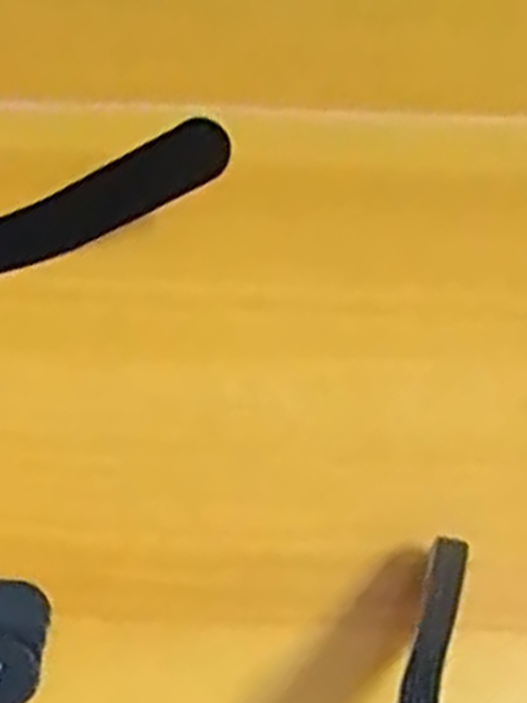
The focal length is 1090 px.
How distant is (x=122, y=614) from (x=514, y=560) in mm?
118

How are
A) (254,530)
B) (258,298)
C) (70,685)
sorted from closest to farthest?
(70,685) < (254,530) < (258,298)

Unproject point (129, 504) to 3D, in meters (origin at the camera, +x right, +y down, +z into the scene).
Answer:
(-0.040, 0.045, 0.320)

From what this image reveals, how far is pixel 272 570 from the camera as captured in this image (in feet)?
1.044

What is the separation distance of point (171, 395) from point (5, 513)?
0.064 metres

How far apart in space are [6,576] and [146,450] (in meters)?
0.058

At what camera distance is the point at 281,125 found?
0.388 metres

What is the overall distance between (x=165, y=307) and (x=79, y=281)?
1.12 inches

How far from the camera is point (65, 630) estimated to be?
0.970 ft

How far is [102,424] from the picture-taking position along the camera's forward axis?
0.330m

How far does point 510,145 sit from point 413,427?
0.121m

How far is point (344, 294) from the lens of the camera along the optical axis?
368 millimetres

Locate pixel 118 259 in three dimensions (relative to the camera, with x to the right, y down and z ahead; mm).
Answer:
(-47, -29, 352)

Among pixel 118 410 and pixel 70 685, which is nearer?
pixel 70 685

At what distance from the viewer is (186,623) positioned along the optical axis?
1.001ft

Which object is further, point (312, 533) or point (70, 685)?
point (312, 533)

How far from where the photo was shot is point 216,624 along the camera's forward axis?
0.306 meters

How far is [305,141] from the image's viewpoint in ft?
1.274

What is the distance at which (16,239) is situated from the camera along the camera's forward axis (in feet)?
1.143

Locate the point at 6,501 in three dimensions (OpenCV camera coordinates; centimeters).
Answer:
(-7.5, 4.4, 31.1)

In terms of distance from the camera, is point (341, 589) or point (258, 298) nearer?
point (341, 589)

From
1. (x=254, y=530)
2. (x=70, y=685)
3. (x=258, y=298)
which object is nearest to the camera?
(x=70, y=685)
